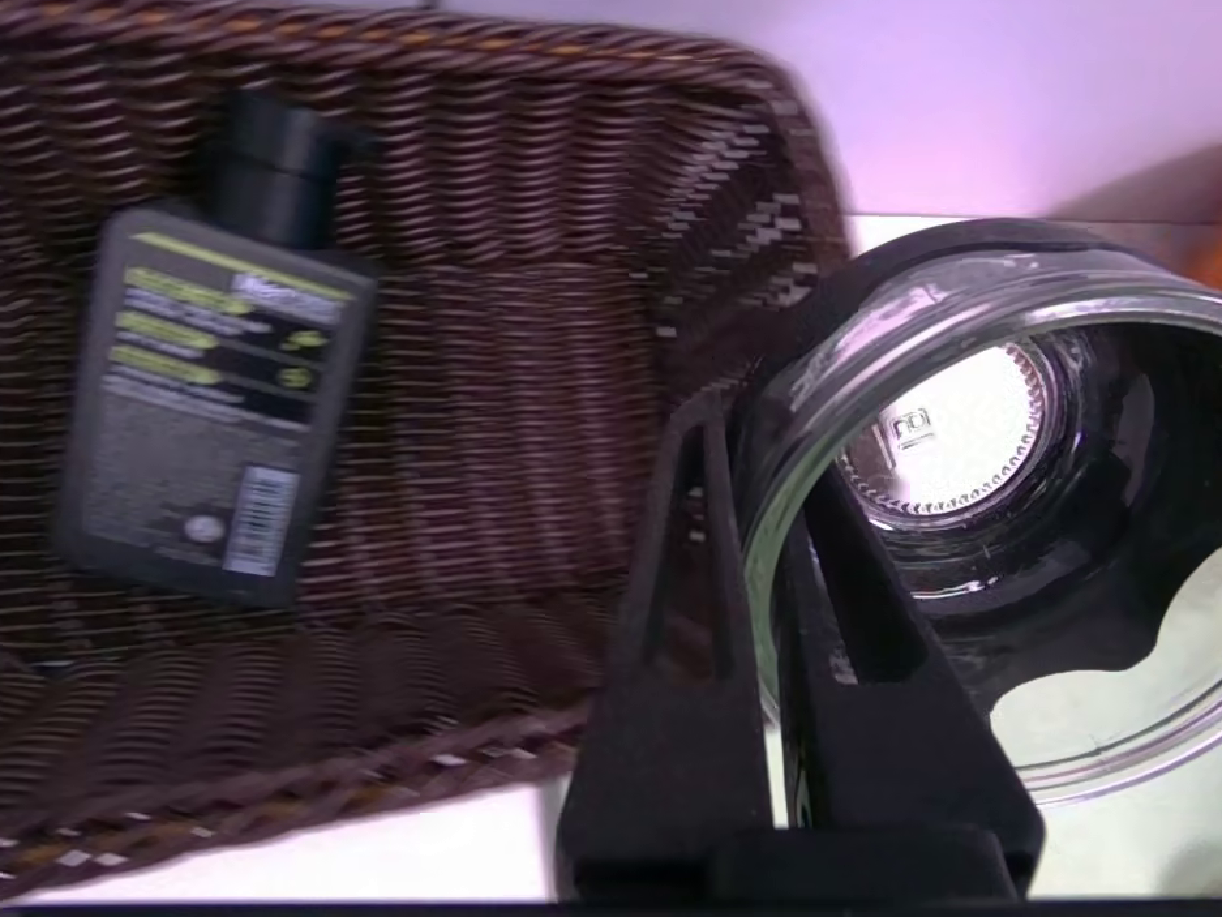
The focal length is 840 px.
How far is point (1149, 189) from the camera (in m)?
0.409
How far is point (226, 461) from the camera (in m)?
0.236
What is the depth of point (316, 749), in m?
0.192
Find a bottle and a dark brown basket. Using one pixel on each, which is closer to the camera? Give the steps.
Bottle: pixel (232, 308), depth ≈ 23.4 cm
Dark brown basket: pixel (93, 725), depth ≈ 20.9 cm
Comparison: 20.9 < 23.4
Answer: dark brown basket
